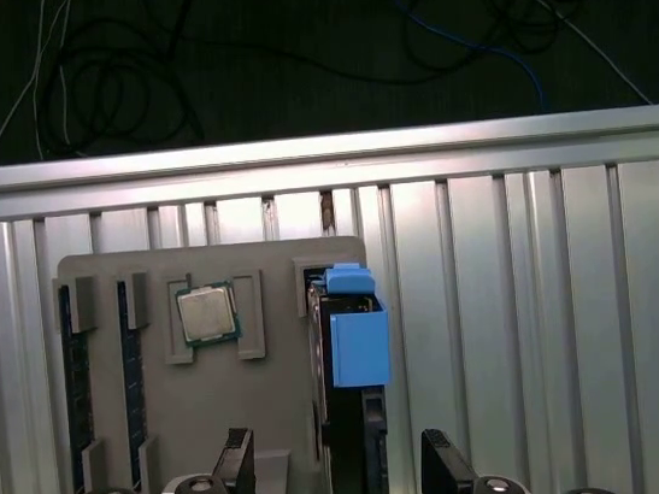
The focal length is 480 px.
1. What's the z-distance of point (x=87, y=324) from the camera (centimeters)?
29.9 centimetres
2. Guess how far point (x=305, y=470) is from the lens. Give it in centimeters.
31.8 centimetres
3. Estimate the distance that separates point (x=419, y=487) and point (x=381, y=359). Give it in centimeters.
21.5 centimetres
4. the depth at point (x=343, y=278) (centimeters)?
16.4 centimetres
5. How far from the camera would you say point (x=148, y=411) is (centimeters)?
31.2 centimetres
6. What is the depth value of point (x=381, y=359) (centimeters)?
16.8 centimetres
7. Report the depth value at point (x=419, y=487). Give it in centimeters.
33.3 centimetres
8. Checking: how far is point (x=642, y=206) from my camera right now (centimeters)?
33.9 centimetres
